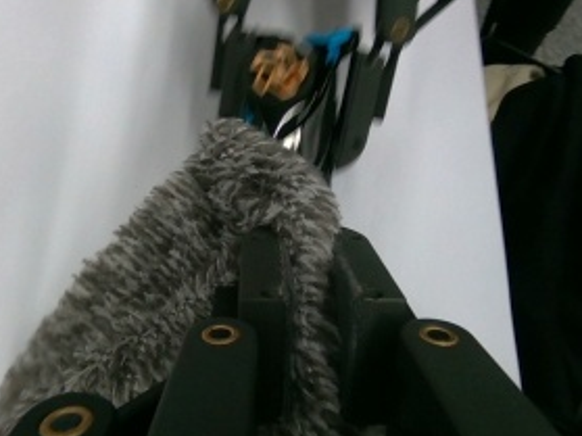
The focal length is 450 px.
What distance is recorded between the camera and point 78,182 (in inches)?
7.35

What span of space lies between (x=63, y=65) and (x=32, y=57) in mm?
15

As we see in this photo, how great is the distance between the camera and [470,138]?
0.696 feet

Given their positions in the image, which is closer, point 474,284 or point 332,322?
point 332,322

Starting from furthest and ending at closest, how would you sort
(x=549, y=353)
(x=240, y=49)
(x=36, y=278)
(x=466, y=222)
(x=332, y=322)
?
(x=549, y=353) > (x=466, y=222) > (x=36, y=278) > (x=240, y=49) > (x=332, y=322)

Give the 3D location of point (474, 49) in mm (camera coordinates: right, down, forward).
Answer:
(89, -82, 227)

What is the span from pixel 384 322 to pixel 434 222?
0.133 metres

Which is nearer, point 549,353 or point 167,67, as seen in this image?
point 167,67

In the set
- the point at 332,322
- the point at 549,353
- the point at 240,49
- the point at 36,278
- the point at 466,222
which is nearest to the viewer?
the point at 332,322

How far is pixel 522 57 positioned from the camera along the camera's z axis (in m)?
0.446

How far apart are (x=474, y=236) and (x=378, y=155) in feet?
0.176

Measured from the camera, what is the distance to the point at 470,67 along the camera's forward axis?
22.4 cm

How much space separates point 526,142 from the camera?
1.011ft

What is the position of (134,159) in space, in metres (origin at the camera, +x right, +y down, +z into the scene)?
(-0.068, -0.025, 0.192)

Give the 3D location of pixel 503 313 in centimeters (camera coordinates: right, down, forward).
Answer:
(8.7, 4.0, 19.0)

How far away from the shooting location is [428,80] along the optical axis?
0.719 ft

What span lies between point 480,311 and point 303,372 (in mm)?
132

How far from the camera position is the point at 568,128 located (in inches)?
11.70

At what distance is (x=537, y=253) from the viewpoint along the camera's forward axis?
262 mm

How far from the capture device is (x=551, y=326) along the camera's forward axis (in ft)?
0.828

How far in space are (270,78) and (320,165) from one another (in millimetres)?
43

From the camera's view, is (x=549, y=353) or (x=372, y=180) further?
(x=549, y=353)

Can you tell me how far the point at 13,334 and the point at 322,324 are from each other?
14.1cm
